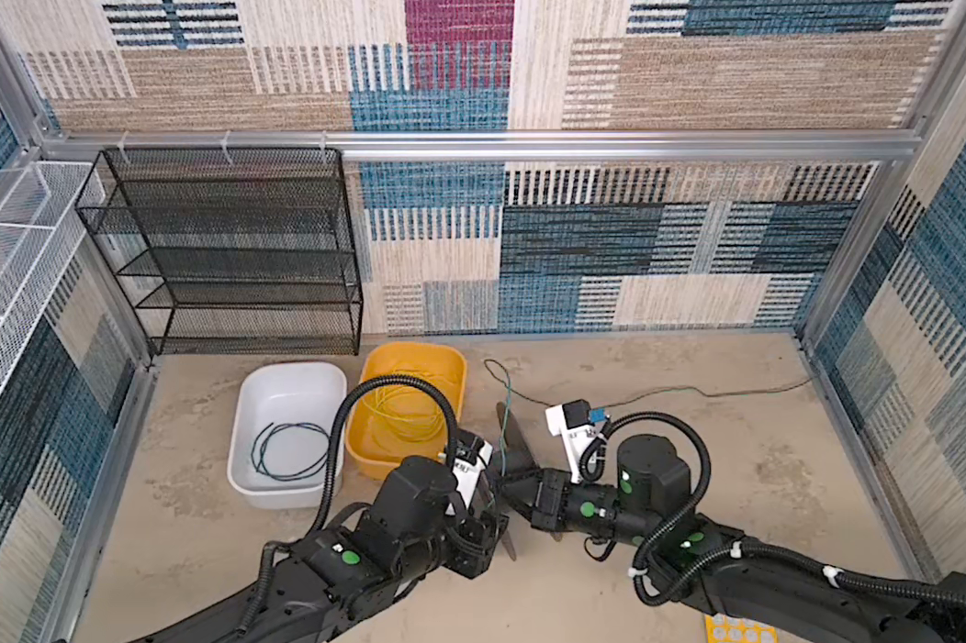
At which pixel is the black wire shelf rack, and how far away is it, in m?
(220, 249), 1.123 m
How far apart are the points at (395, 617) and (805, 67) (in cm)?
90.7
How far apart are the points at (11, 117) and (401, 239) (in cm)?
54.9
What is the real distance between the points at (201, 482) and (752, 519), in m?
0.813
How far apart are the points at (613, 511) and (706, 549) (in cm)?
10.7
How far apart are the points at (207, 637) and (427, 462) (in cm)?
24.8
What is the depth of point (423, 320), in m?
1.250
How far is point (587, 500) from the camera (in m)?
0.742
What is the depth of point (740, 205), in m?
1.096
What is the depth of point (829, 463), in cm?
107.8
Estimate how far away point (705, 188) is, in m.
1.074
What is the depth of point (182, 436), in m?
1.117
